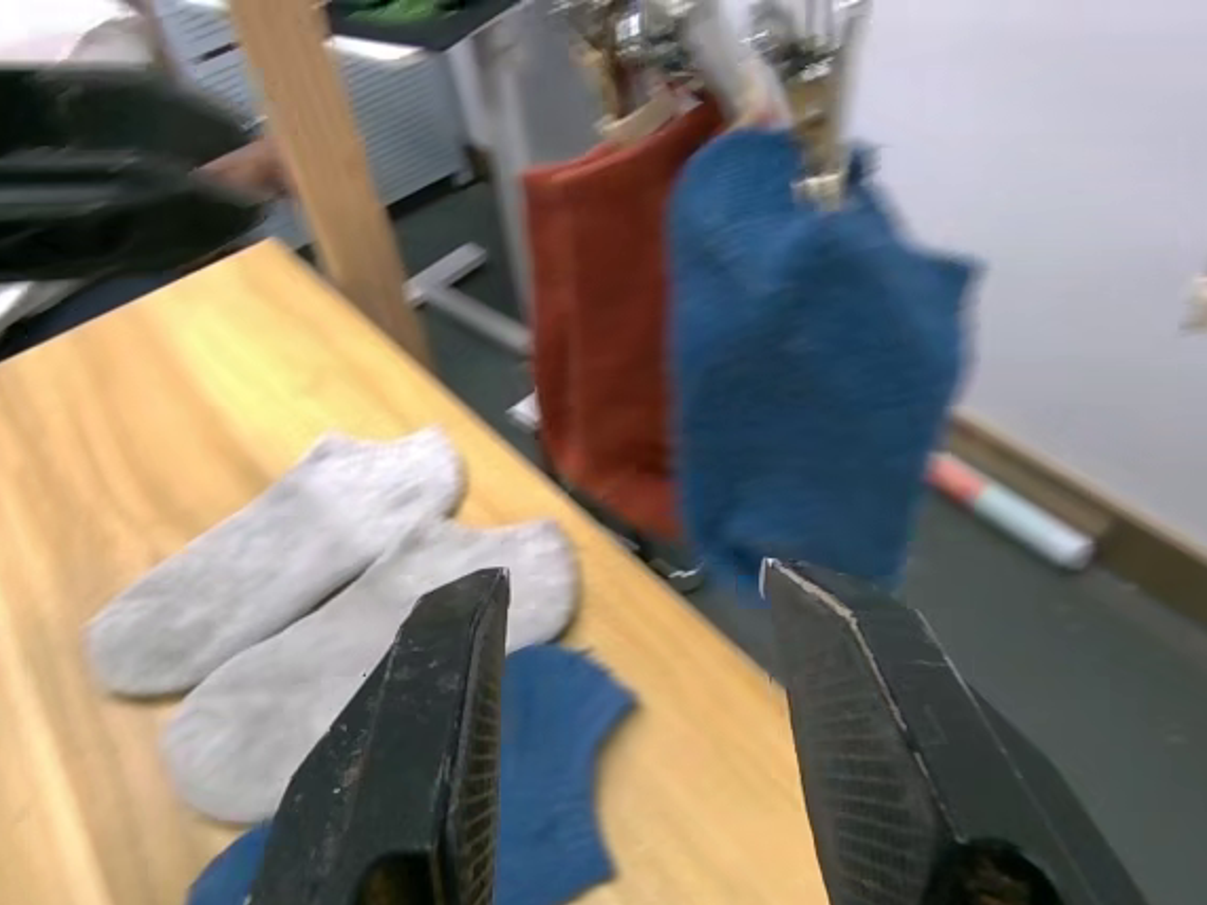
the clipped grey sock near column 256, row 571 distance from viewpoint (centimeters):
38.3
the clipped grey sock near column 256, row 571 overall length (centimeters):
19.2
